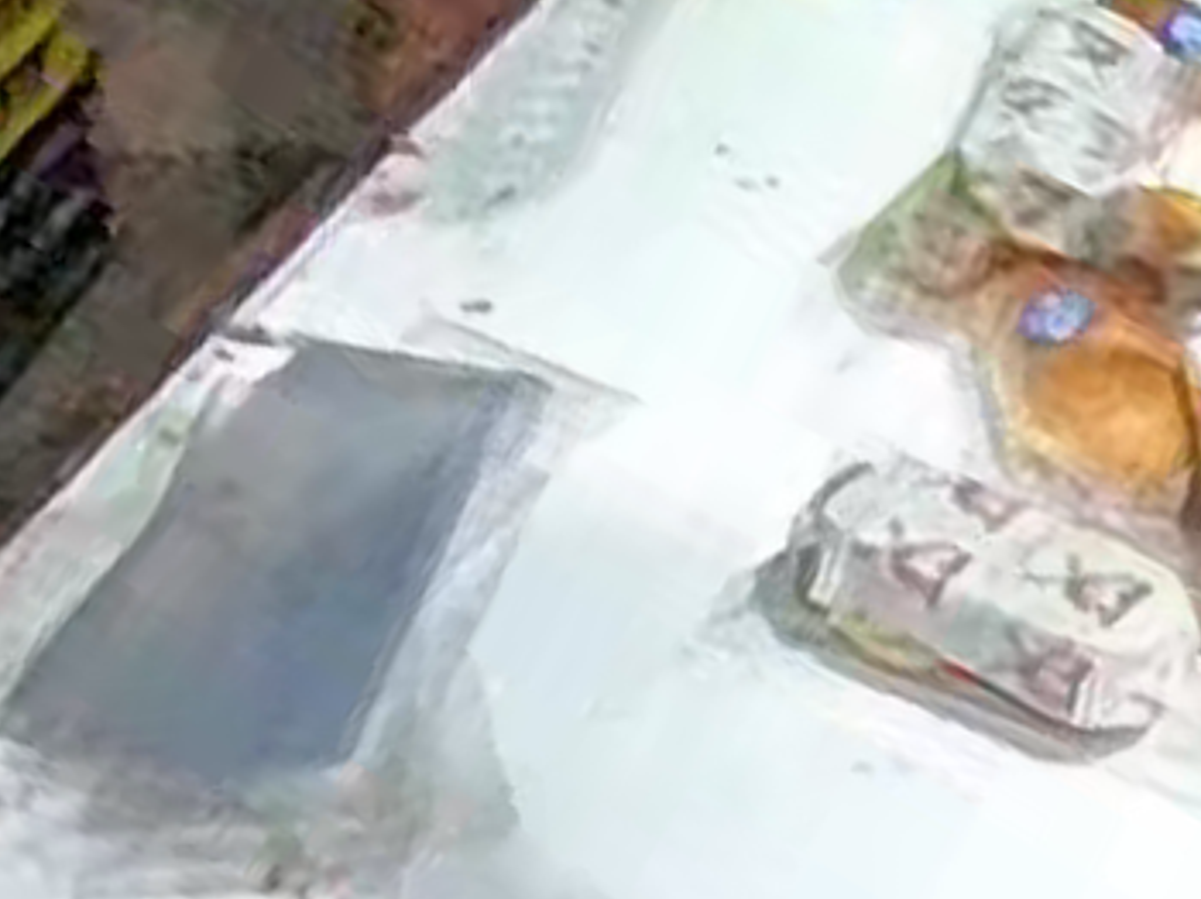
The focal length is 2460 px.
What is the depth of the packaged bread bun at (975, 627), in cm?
86.6
